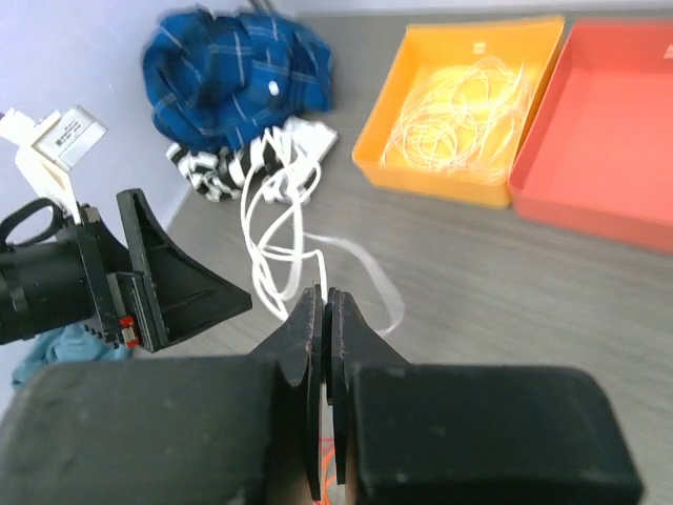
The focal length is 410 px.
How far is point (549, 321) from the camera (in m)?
0.379
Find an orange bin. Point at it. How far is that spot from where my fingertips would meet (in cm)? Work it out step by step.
Where the fingertips would meet: pixel (330, 301), depth ≈ 14.9 cm
Orange bin: pixel (527, 44), depth ≈ 46.2 cm
Ahead = object depth - fingertip depth = 46.2 - 14.9 = 31.3 cm
Right of the fingertips ≈ 21.7 cm
Down from the fingertips ≈ -25.3 cm
Total distance = sqrt(ahead^2 + right^2 + down^2) = sqrt(31.3^2 + 21.7^2 + (-25.3)^2) = 45.7 cm
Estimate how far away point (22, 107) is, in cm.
54.0
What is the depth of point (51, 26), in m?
0.537
